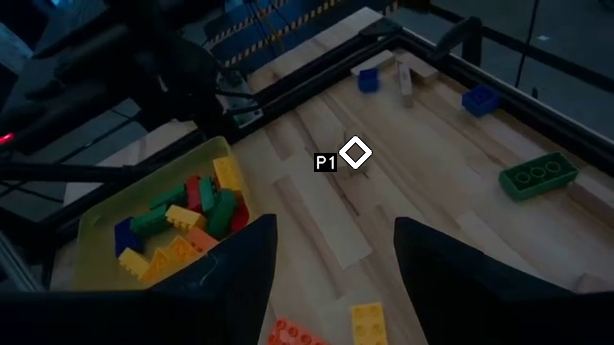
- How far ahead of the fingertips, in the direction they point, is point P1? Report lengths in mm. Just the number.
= 328
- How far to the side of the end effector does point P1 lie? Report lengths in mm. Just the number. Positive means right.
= 52
